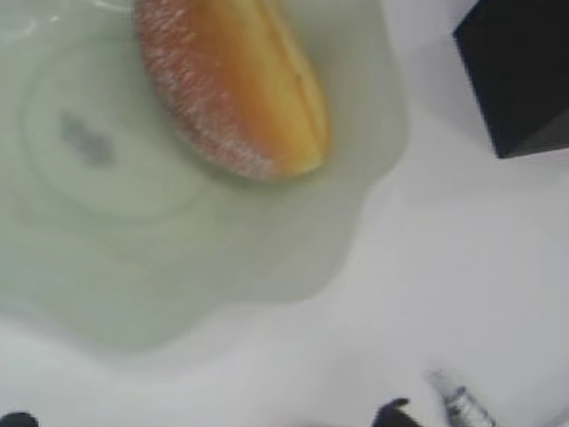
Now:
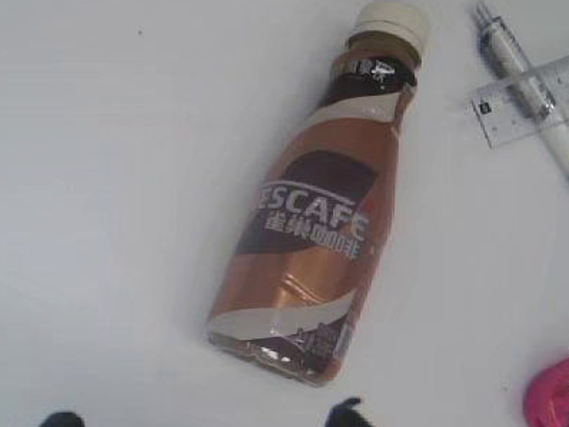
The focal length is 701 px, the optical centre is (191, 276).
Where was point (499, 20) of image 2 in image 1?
[465, 392]
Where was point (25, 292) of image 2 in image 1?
out of view
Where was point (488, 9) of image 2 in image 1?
[448, 377]
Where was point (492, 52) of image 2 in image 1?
out of view
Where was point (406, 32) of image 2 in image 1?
out of view
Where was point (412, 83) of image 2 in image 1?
out of view
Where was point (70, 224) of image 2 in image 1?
out of view
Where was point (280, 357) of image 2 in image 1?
out of view
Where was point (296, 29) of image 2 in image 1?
out of view
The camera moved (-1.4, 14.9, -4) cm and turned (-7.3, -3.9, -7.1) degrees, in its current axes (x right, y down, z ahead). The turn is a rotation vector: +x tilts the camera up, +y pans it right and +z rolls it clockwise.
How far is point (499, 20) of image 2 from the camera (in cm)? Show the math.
Match in image 1: (465, 392)
Lens distortion: small
Corrected for the turn = (465, 392) rotated by (7.3, 3.9, 7.1) degrees = (505, 340)
Disparity in y = 340 - 20 = 320 px
Pixels from centre = 340 - 276 = 64 px
Depth = (focal length * move down - pixels from centre * move ahead) / disparity = (701 * 14.9 - 64 * (-4)) / 320 = (10444.9 - (-256)) / 320 = 10700.9 / 320 = 33.4 cm
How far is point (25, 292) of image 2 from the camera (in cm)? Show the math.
Match in image 1: out of view, so can't triangulate
Depth ~ 31.2 cm
